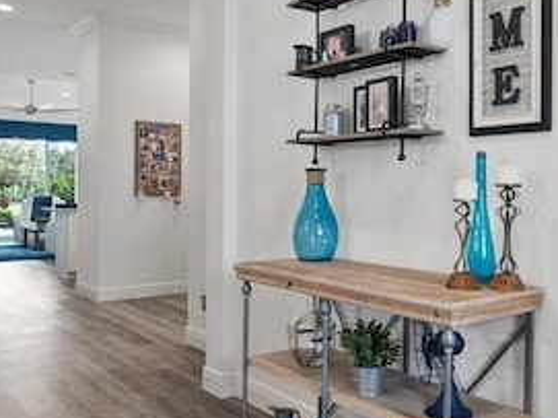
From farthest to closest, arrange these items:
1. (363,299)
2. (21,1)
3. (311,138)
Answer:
1. (21,1)
2. (311,138)
3. (363,299)

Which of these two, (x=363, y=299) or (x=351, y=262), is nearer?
(x=363, y=299)

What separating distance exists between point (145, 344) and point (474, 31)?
3.42 meters

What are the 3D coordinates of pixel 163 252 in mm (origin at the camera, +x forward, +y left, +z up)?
(6627, 1116, -438)

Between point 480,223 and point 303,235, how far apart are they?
0.90 meters

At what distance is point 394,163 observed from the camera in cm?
239

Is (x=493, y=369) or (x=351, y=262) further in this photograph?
(x=351, y=262)

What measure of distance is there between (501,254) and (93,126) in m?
5.22

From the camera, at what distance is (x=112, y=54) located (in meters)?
6.36

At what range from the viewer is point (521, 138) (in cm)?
186

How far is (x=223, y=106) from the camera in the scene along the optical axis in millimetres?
3408

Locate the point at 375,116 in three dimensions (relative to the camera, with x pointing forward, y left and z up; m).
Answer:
(2.37, -0.38, 0.36)

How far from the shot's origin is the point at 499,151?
6.35ft

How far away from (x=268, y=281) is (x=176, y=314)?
11.4 feet

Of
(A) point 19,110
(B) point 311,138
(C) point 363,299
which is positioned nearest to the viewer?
(C) point 363,299

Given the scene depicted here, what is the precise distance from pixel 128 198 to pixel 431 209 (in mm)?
4706

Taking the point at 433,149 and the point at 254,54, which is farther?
the point at 254,54

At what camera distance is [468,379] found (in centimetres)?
204

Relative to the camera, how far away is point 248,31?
3300 mm

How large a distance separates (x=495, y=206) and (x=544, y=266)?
0.84ft

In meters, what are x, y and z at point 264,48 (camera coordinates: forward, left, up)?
(3.17, 0.05, 0.80)

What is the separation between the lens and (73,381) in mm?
3791

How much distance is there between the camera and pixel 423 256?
224 cm
